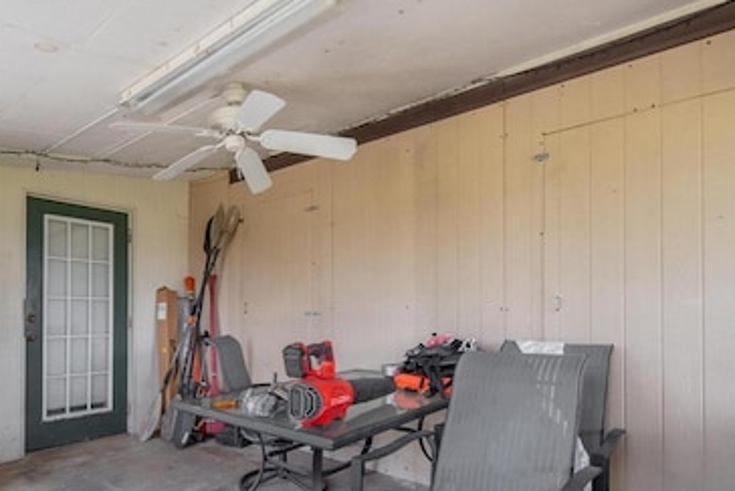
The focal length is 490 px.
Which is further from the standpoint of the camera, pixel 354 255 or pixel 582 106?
pixel 354 255

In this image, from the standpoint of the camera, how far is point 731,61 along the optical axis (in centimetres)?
281

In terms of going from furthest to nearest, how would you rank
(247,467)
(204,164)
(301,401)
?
(204,164)
(247,467)
(301,401)

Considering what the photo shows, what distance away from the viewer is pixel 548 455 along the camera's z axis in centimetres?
203

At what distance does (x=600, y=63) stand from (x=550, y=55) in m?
0.25

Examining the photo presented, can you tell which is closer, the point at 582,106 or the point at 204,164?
the point at 582,106

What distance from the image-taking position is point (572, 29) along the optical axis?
9.42 ft

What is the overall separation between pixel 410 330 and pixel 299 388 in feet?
5.67

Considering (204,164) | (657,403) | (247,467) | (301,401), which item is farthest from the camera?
(204,164)

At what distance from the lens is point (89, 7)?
6.51 ft

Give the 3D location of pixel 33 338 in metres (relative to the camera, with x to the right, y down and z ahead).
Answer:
(-2.95, 0.81, 3.72)

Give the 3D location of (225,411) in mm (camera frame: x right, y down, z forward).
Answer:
(-653, 748, 2055)

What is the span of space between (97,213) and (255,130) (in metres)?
2.64

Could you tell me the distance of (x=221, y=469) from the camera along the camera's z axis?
11.7 ft

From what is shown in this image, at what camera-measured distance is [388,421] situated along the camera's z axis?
2.11 meters

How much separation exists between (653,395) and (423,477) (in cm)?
151

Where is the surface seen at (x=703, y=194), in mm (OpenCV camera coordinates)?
(1535, -213, 2815)

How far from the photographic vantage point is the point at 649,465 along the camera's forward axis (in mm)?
2796

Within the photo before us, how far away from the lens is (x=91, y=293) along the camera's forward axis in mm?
4300

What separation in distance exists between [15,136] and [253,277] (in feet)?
7.67

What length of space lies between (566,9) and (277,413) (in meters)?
2.30

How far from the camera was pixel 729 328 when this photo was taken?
2.69m

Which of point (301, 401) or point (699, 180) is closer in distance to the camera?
point (301, 401)
